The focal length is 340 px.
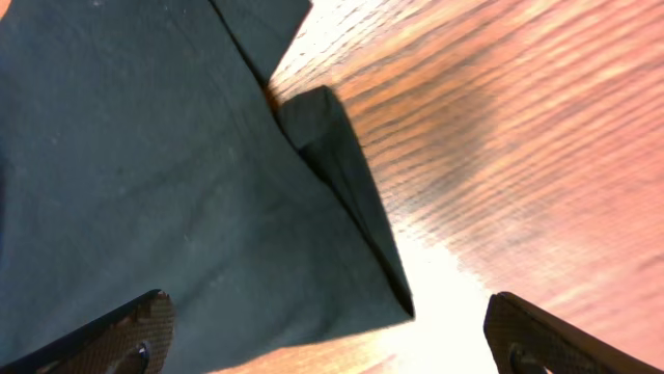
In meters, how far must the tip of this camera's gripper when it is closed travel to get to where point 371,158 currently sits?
0.090

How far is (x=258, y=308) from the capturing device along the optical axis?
21.1 cm

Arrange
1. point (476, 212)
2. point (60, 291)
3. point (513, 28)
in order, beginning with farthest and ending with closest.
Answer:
1. point (60, 291)
2. point (476, 212)
3. point (513, 28)

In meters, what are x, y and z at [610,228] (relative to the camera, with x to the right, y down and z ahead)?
(0.140, 0.021, 0.165)

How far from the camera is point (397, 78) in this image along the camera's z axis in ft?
0.502

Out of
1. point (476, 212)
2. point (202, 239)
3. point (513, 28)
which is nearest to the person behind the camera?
point (513, 28)

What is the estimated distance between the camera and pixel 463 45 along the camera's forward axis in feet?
0.476

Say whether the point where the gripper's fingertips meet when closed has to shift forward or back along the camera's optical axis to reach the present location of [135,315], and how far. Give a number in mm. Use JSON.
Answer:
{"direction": "back", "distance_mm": 18}

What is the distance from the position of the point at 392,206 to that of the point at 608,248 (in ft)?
0.365

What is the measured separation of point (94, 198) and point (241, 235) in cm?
9.1

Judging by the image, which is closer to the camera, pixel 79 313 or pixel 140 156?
pixel 140 156

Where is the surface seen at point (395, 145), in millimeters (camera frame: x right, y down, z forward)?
(33, -19, 164)

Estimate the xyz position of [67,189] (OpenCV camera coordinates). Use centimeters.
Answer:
(-15.5, 0.2, 19.8)

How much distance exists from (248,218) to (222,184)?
0.94 inches

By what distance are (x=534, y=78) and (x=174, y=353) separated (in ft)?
0.900

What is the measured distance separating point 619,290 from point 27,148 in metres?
0.337

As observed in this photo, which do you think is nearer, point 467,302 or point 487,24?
point 487,24

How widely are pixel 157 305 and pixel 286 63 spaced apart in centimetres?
11.5

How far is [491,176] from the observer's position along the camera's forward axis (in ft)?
0.536

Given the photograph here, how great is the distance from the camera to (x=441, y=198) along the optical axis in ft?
0.560

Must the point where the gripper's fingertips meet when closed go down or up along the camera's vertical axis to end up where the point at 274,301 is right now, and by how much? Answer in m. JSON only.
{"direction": "down", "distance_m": 0.037}

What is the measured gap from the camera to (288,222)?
18.6 cm

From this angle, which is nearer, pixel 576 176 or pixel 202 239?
pixel 576 176

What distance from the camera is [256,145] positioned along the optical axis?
0.173 metres

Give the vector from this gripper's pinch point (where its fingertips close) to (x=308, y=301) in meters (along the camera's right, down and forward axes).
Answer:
(-0.012, 0.036, 0.110)

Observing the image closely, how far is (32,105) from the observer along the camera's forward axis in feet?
0.596

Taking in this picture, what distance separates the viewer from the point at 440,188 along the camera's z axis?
169mm
